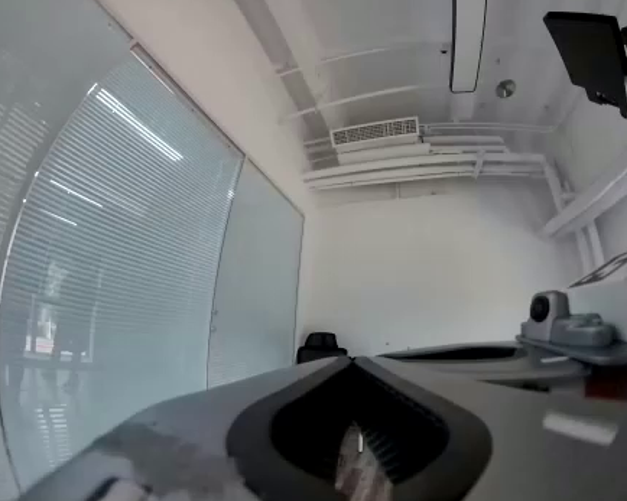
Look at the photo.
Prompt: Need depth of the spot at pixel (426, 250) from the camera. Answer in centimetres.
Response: approx. 226.9 cm

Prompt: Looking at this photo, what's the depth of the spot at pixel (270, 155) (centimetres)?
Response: approx. 204.9 cm

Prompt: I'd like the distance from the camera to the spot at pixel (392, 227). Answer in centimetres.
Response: approx. 251.8 cm

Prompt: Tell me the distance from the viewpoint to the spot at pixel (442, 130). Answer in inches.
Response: approx. 80.5 in

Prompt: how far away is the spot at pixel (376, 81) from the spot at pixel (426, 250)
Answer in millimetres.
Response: approx. 2015 mm

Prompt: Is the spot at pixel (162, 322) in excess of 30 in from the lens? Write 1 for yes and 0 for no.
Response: 1

